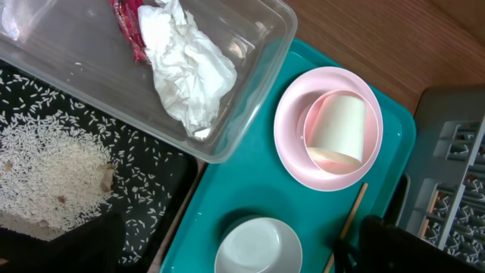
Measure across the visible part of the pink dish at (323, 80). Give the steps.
Actual size ≈ 18.7 cm
Opposite edges: (323, 68), (333, 190)
Size in pixels = √((333 - 323)² + (190 - 68)²) = 122 px
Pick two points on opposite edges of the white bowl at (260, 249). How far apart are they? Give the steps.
Actual size ≈ 11.4 cm
Opposite edges: (220, 245), (300, 245)
Size in pixels = 300 - 220 = 80 px
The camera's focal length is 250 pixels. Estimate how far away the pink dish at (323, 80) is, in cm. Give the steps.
Distance = focal length × actual size / size in pixels = 250 × 18.7 / 122 = 38.3 cm
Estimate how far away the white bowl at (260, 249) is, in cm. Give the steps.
Distance = focal length × actual size / size in pixels = 250 × 11.4 / 80 = 35.6 cm
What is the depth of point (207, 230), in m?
0.348
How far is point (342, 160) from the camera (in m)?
0.330
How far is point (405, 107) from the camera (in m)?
0.432
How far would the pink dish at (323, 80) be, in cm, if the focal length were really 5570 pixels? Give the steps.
Distance = focal length × actual size / size in pixels = 5570 × 18.7 / 122 = 853.8 cm
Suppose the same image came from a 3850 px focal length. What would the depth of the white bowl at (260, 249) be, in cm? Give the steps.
Distance = focal length × actual size / size in pixels = 3850 × 11.4 / 80 = 548.6 cm
